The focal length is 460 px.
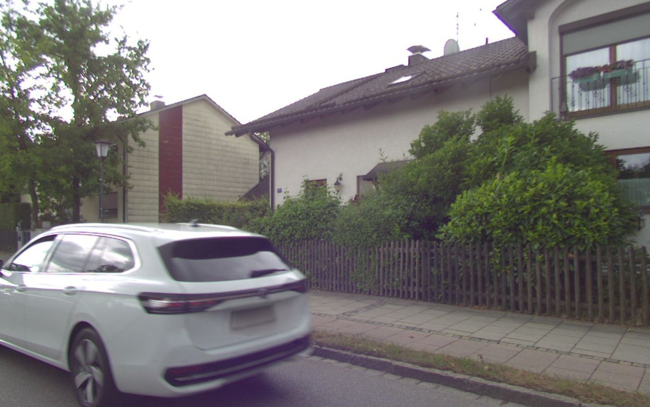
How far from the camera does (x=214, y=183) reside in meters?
27.2

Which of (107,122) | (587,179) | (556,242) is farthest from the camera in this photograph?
(107,122)

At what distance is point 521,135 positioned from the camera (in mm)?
8236

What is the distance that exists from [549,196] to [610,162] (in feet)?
7.95

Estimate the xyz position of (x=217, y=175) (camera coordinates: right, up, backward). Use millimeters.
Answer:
(-6488, 1666, -27385)

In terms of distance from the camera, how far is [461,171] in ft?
28.6

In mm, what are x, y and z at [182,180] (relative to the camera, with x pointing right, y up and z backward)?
(-8021, 1276, -25387)

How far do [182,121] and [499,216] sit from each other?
21670 millimetres

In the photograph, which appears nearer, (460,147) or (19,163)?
(460,147)

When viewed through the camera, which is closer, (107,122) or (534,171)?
(534,171)

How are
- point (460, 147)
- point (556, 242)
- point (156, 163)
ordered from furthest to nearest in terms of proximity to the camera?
point (156, 163), point (460, 147), point (556, 242)

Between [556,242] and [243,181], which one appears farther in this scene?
[243,181]

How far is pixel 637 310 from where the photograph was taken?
6.22 metres

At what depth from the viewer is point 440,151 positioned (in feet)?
29.8

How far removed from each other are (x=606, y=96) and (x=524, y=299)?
598 cm

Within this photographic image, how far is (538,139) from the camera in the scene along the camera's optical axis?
26.3ft

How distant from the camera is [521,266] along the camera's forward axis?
7.09 metres

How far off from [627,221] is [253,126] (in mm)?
11513

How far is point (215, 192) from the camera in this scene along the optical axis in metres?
27.2

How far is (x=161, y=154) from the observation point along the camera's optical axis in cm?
2444

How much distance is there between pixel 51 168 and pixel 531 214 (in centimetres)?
1823

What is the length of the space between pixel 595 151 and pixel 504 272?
2.97 m

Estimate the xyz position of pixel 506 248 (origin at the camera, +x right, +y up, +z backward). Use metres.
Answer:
(2.70, -0.66, -7.17)
